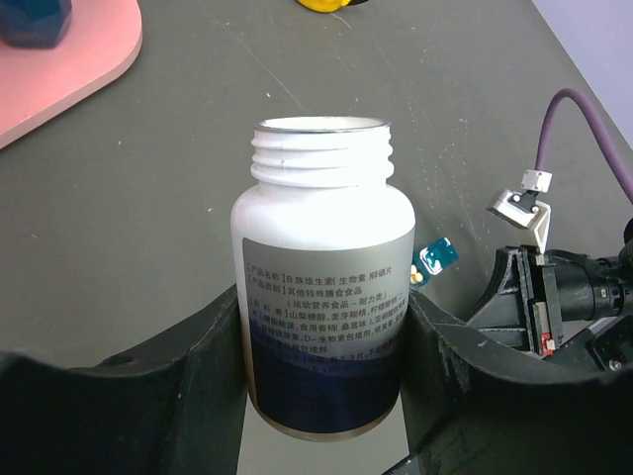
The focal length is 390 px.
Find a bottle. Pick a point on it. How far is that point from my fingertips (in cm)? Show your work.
Where the fingertips would meet: pixel (324, 287), depth ≈ 14.9 cm
Bottle: pixel (321, 232), depth ≈ 8.7 cm
Ahead = object depth − fingertip depth = 8.7 − 14.9 = -6.2 cm
Right of the fingertips ≈ -0.1 cm
Down from the fingertips ≈ -2.0 cm
Straight-line distance = √(ahead² + right² + down²) = √((-6.2)² + (-0.1)² + (-2.0)²) = 6.5 cm
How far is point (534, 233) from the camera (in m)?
0.365
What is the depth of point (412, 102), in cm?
51.7
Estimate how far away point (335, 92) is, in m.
0.479
